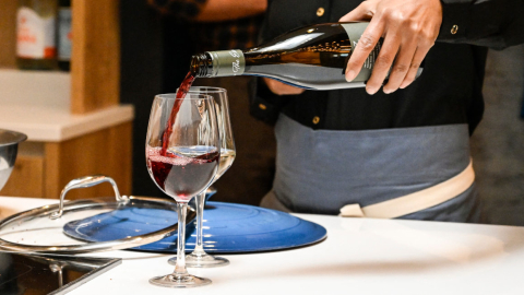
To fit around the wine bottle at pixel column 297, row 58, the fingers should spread 0.08 m.
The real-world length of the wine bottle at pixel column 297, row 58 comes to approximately 0.31 m.
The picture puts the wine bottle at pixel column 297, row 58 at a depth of 1.28 m.
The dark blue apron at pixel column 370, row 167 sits 1.54 m from the camera.
